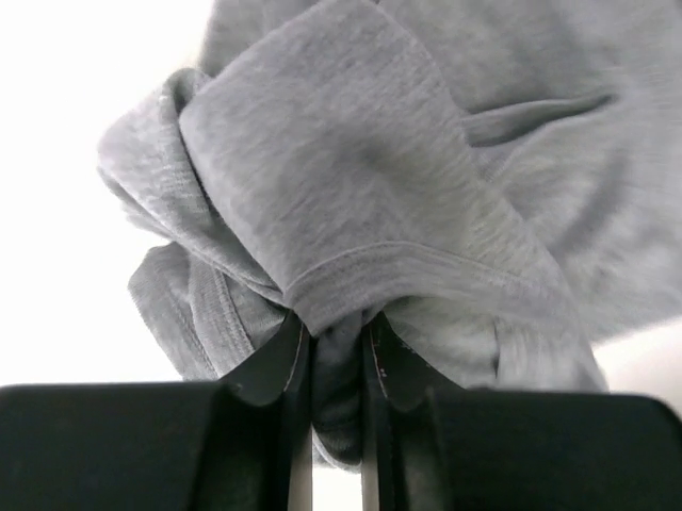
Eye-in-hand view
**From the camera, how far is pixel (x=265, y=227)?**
11.6 centimetres or so.

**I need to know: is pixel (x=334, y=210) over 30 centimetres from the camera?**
no

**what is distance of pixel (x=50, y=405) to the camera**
3.3 centimetres.

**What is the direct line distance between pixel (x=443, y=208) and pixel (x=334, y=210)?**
About 3.2 centimetres, straight-line.

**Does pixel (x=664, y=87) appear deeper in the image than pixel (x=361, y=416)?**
yes

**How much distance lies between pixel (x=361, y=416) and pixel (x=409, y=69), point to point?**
Roughly 9.7 centimetres in a straight line.

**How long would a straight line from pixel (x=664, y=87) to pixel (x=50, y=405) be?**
Close to 19.2 centimetres.

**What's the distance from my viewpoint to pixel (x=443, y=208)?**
11.8 centimetres from the camera.

